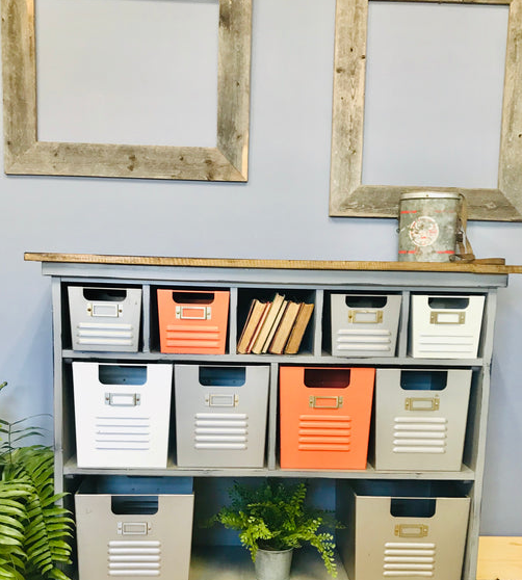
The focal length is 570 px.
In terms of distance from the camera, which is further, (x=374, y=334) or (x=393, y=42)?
(x=393, y=42)

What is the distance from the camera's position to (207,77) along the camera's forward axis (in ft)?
6.47

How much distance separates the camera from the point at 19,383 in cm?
198

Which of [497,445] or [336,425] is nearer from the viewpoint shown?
[336,425]

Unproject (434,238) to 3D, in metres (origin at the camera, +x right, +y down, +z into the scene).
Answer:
(0.55, -0.16, 1.84)

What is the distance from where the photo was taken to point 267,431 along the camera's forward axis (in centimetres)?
168

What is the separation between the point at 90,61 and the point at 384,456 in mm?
1599

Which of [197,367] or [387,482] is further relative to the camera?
[387,482]

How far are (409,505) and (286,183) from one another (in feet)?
3.91

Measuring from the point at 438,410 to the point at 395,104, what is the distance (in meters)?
1.05

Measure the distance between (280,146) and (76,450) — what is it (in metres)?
1.21

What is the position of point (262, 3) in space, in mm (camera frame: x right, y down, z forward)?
(4, -964, 1964)

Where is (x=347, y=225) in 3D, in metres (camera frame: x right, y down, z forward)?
(0.31, -0.23, 2.03)

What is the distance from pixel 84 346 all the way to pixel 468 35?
1.65m

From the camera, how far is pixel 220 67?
1954 millimetres

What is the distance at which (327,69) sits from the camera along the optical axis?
1.99 m

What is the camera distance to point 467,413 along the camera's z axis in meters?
1.72

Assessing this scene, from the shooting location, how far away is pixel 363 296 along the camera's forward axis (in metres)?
1.84

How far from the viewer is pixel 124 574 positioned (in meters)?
1.63

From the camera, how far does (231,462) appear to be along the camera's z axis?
1.65 meters

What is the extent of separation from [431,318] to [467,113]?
0.82m
